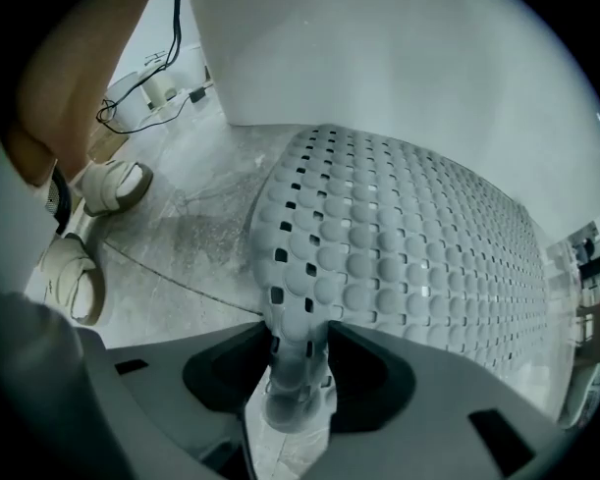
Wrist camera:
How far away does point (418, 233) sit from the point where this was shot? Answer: Depth: 12.7 centimeters.
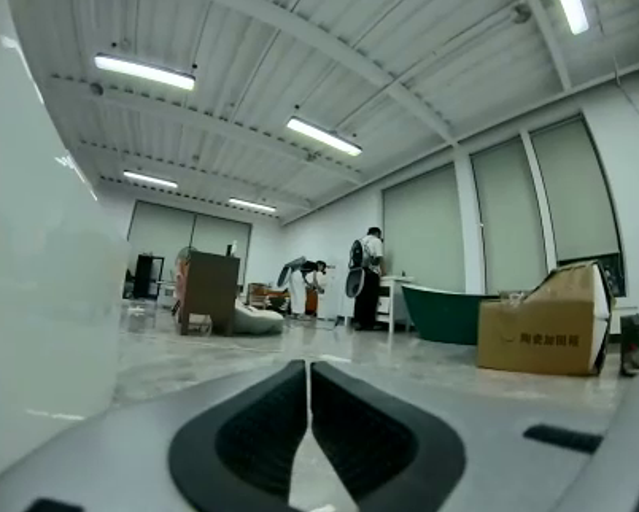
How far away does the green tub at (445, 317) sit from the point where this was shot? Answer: Depth: 262.9 centimeters.
